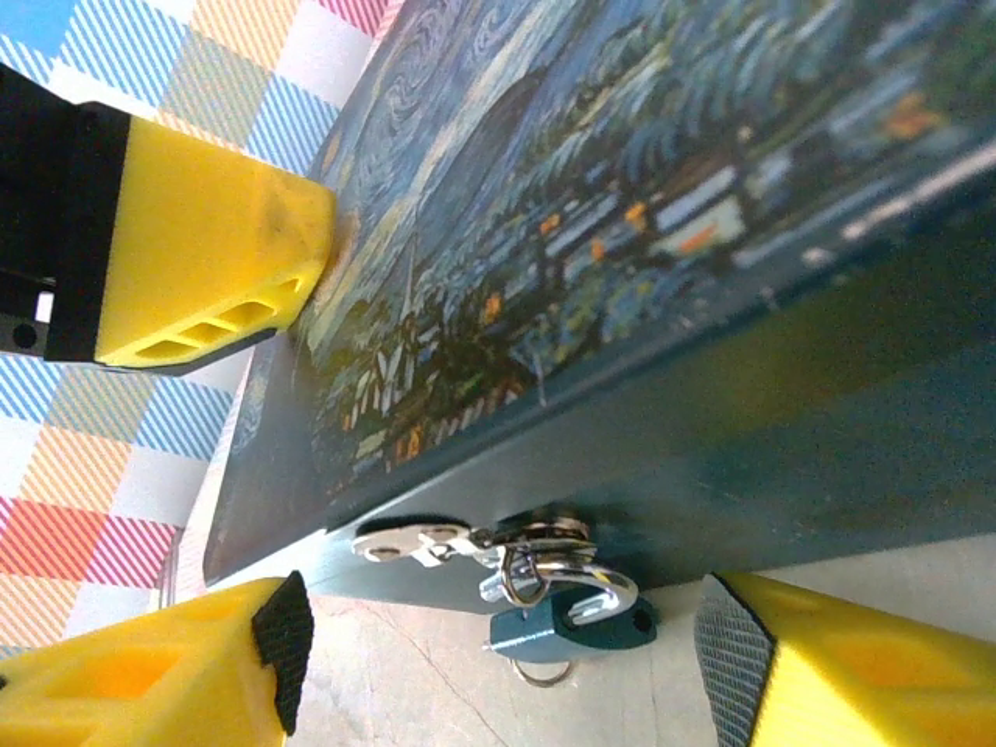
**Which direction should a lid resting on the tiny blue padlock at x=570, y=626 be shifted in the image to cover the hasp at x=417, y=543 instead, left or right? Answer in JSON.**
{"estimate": "left"}

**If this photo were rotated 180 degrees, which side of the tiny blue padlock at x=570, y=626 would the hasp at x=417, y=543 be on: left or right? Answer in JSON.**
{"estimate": "right"}

